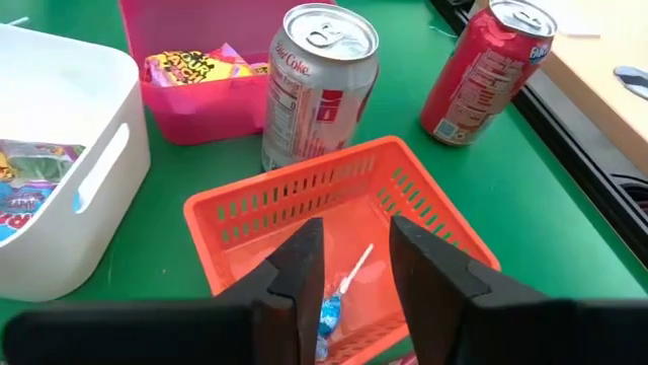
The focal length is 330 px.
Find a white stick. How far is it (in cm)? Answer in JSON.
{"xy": [355, 268], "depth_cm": 23.0}
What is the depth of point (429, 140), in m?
0.328
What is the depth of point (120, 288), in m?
0.196
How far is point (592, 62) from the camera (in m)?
0.447
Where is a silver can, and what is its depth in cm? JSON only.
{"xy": [319, 81], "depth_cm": 17.3}
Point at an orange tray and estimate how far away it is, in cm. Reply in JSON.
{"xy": [244, 217], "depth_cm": 20.7}
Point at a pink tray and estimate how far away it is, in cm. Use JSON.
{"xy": [193, 113], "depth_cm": 23.5}
